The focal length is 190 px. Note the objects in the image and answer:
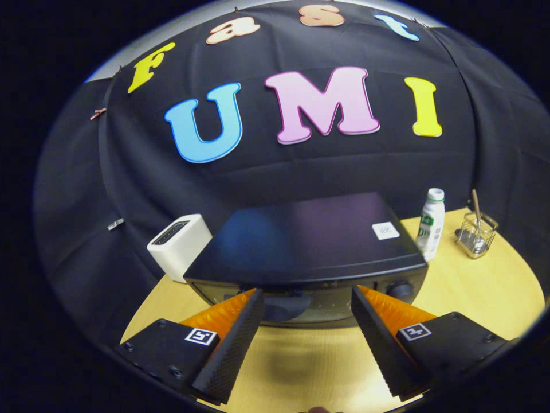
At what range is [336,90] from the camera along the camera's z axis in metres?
0.537

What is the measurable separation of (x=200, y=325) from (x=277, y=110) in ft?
2.318

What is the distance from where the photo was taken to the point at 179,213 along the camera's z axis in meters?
0.758

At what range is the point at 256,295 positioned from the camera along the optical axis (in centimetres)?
13.4

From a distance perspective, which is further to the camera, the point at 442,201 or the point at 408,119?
the point at 408,119

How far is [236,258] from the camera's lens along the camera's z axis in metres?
0.246

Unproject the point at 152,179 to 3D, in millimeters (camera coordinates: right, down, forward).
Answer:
(-550, -137, 692)

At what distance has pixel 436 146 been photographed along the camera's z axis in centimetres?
55.1

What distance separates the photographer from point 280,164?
0.683 m

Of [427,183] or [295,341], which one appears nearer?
[295,341]

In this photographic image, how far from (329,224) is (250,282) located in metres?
0.148

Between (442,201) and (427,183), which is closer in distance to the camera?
(442,201)

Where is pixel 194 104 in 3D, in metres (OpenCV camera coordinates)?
(-0.349, -0.468, 0.606)

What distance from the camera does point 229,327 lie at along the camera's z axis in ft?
0.277

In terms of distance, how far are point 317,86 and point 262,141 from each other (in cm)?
31.6

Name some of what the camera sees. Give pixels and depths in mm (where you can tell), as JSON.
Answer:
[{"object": "wooden table", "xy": [469, 298]}, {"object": "black toaster oven", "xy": [309, 241], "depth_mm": 241}, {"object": "white box-shaped appliance", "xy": [180, 245], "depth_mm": 462}, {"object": "green cap", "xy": [436, 194]}, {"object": "small wire basket", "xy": [477, 234]}, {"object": "round knob", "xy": [401, 290]}]

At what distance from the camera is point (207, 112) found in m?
0.620

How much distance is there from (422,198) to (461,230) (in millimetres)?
419
